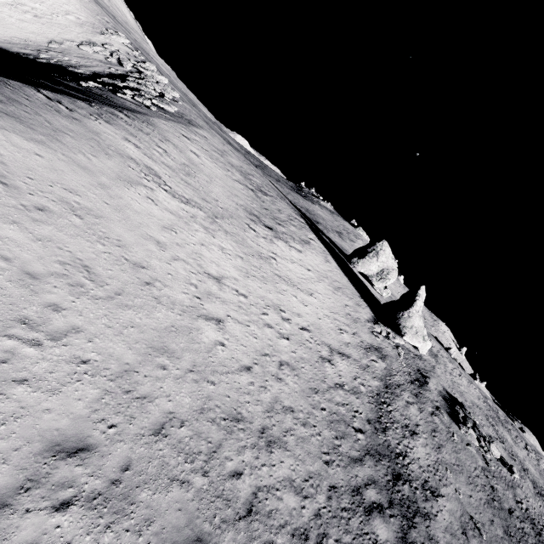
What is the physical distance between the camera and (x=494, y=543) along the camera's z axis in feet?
52.9

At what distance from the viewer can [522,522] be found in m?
19.2

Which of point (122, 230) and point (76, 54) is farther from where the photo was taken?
point (76, 54)

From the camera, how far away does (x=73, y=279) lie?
31.1ft

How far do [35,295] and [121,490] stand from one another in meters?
6.01

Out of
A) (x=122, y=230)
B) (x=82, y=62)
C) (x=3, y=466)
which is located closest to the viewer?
(x=3, y=466)

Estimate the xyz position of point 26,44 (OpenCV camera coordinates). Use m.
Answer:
(-31.92, -29.60, 35.41)

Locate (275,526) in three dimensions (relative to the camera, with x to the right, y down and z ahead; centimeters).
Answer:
(13, 871, 930)

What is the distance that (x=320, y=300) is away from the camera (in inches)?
988

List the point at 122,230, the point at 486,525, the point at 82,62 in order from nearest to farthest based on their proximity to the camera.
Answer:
the point at 122,230
the point at 486,525
the point at 82,62

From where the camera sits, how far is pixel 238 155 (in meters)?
42.8

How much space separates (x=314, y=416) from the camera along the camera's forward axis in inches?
578

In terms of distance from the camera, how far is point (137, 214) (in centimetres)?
1416

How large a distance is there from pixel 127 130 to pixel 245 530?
2271cm

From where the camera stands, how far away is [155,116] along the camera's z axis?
25391mm

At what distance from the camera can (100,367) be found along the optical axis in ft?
27.8

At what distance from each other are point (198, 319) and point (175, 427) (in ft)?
16.6

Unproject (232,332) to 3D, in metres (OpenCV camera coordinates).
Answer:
(-2.08, 3.20, 14.31)

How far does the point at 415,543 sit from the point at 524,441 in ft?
122

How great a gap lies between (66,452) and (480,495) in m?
25.5

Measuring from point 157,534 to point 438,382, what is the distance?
30.4 m

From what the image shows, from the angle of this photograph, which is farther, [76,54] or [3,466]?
[76,54]

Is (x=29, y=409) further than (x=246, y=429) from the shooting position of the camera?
No
